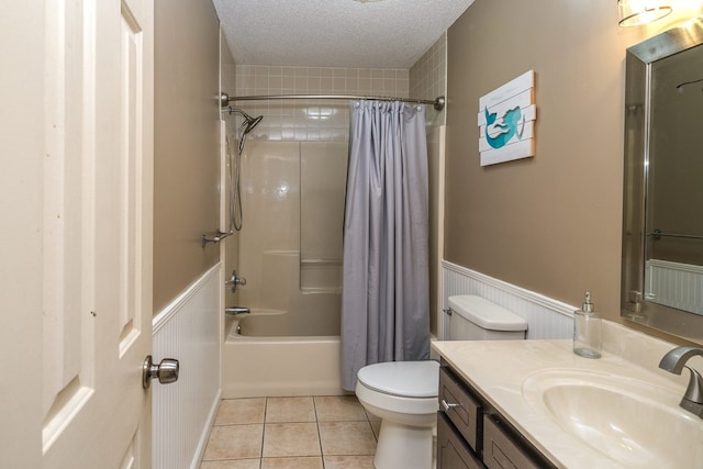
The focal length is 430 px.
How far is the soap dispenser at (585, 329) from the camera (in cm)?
125.2
